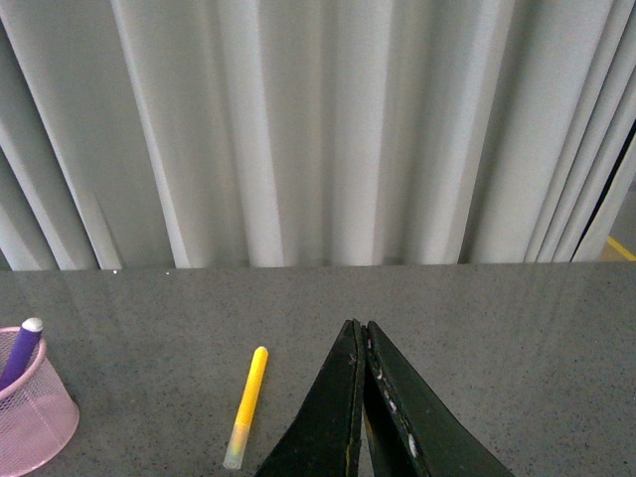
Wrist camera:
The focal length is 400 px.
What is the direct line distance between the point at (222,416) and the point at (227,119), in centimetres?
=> 37.8 centimetres.
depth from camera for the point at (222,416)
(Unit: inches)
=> 15.1 inches.
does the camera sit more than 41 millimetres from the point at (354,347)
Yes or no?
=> Yes.
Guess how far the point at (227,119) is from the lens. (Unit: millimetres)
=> 545 millimetres.
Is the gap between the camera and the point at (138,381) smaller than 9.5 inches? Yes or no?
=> No.
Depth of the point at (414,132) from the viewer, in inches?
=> 21.8 inches.
